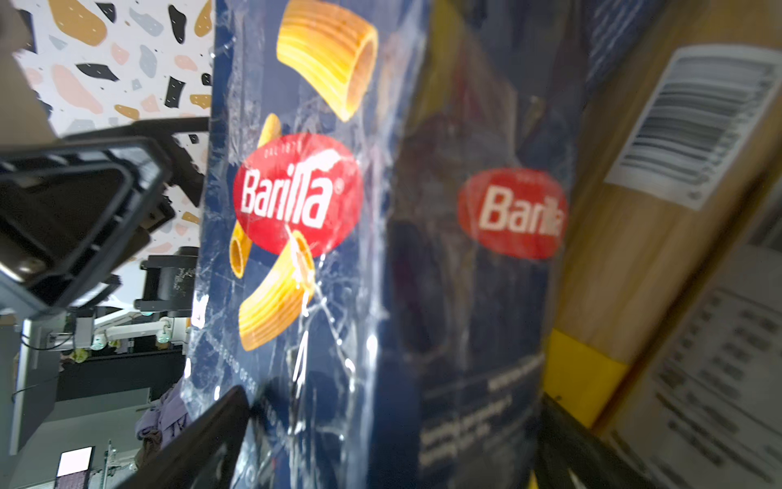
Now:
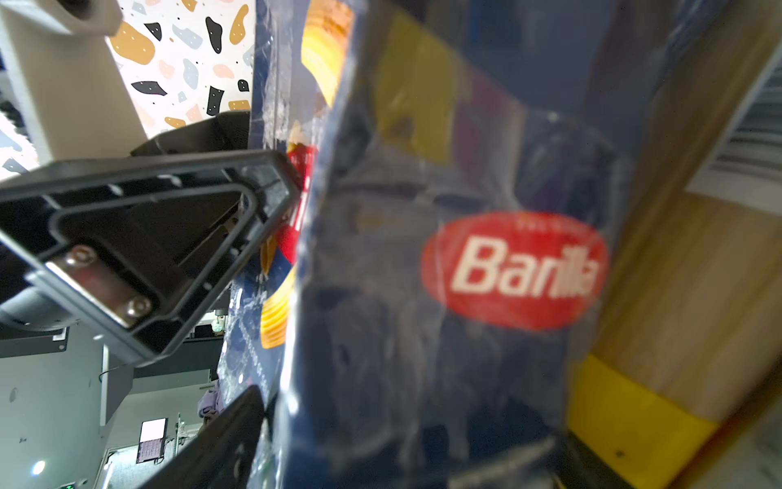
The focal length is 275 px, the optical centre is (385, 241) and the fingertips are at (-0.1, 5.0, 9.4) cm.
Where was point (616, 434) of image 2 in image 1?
[556, 381]
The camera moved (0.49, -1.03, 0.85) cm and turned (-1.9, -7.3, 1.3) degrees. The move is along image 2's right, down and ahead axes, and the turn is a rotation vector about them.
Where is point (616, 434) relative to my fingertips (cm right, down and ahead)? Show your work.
In image 1: (556, 381)
Lens distortion: small
Without the rotation = (556, 381) rotated by (1.9, 7.3, -1.3) degrees = (609, 378)
Parallax in y = 378 - 434 = -56 px
Pixels from centre = 378 - 241 = 137 px
Depth = (focal length * move down - pixels from centre * move ahead) / parallax = (275 * (-1.03) - 137 * 0.85) / (-56) = (-283.25 - 116.45) / (-56) = -399.7 / (-56) = 7.1 cm
Right of the camera: about 6.0 cm
Down from the camera: about 4.7 cm
From the fingertips = (right, down, depth) - fingertips = (6.0, 4.7, 7.1) - (-0.1, 5.0, 9.4) = (6.1, -0.3, -2.3) cm
Between the fingers? no
